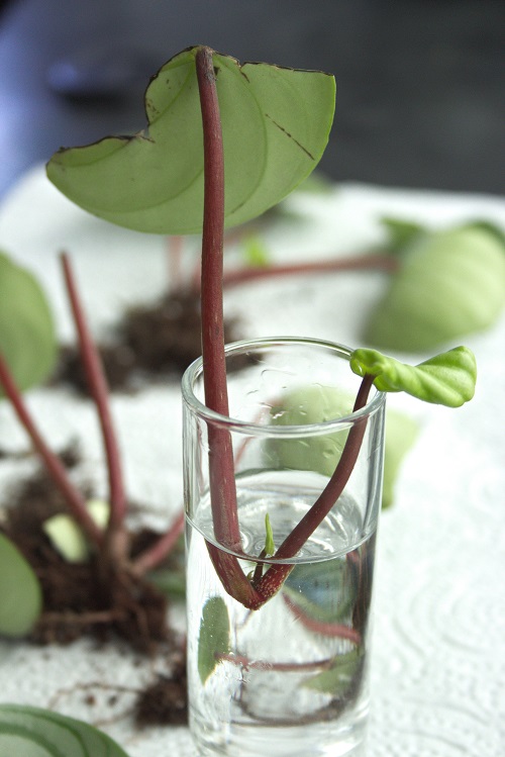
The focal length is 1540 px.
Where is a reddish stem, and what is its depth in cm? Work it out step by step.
Location: (220, 387)
Edges: (200, 48), (269, 597)
Apparent span = sqrt((269 - 200)^2 + (597 - 48)^2) = 553 px
Real span ≈ 10.4 cm
Distance from the camera = focal length * real span / apparent span = 1540 * 10.4 / 553 = 29.0 cm
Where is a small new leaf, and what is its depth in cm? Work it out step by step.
Location: (423, 376)
Edges: (350, 366), (475, 381)
Apparent span = sqrt((475 - 350)^2 + (381 - 366)^2) = 126 px
Real span ≈ 2.2 cm
Distance from the camera = focal length * real span / apparent span = 1540 * 2.2 / 126 = 26.9 cm
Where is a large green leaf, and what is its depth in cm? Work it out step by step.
Location: (175, 147)
Edges: (68, 195), (332, 100)
Apparent span = sqrt((332 - 68)^2 + (195 - 100)^2) = 281 px
Real span ≈ 5.5 cm
Distance from the camera = focal length * real span / apparent span = 1540 * 5.5 / 281 = 30.1 cm
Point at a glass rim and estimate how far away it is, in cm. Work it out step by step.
Location: (274, 430)
Edges: (181, 387), (383, 401)
Apparent span = sqrt((383 - 181)^2 + (401 - 387)^2) = 202 px
Real span ≈ 3.8 cm
Distance from the camera = focal length * real span / apparent span = 1540 * 3.8 / 202 = 29.0 cm
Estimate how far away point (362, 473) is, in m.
0.30
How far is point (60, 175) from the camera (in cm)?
30.7
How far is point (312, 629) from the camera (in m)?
0.31
